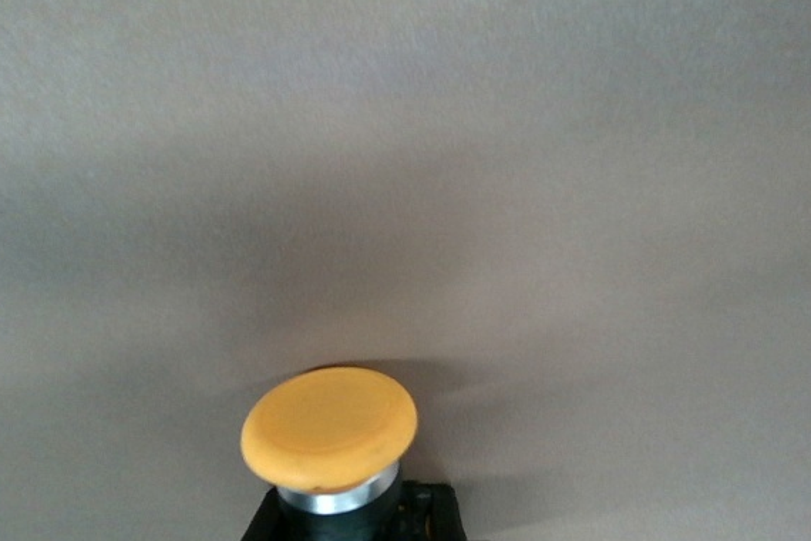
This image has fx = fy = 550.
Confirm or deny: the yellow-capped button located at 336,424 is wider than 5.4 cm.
No

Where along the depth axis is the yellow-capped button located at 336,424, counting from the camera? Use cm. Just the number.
11.8

